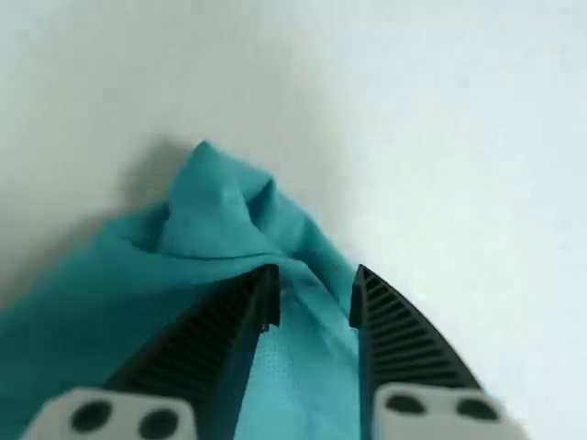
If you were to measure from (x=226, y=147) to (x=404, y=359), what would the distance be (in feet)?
0.283

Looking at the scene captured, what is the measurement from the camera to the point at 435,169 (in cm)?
14.8

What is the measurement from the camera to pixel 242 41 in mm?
136

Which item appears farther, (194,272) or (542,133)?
(542,133)

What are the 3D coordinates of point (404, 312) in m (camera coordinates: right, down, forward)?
(0.026, 0.024, 0.106)

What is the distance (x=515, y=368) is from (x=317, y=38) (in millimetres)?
140

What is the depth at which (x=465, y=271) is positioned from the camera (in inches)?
5.96

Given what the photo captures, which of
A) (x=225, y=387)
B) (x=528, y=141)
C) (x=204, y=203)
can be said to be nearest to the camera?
(x=225, y=387)

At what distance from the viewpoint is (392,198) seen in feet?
0.479

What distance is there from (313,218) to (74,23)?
3.81 inches

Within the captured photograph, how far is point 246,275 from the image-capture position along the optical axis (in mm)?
126

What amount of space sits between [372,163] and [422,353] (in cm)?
7.2

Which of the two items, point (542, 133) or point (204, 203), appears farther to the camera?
point (542, 133)

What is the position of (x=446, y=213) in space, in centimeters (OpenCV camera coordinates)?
(5.2, -0.3, 14.9)

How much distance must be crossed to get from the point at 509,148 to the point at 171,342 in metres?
0.132

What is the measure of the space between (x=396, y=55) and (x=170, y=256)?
0.333 feet

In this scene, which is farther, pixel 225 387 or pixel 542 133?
pixel 542 133

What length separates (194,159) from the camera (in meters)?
0.127

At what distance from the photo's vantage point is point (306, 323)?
0.137 meters

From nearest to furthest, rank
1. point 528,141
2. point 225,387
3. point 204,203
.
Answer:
point 225,387 → point 204,203 → point 528,141

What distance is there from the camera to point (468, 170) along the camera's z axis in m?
0.150

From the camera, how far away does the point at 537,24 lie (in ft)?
0.495

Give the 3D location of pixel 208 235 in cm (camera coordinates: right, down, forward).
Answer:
(-2.8, 0.4, 12.4)
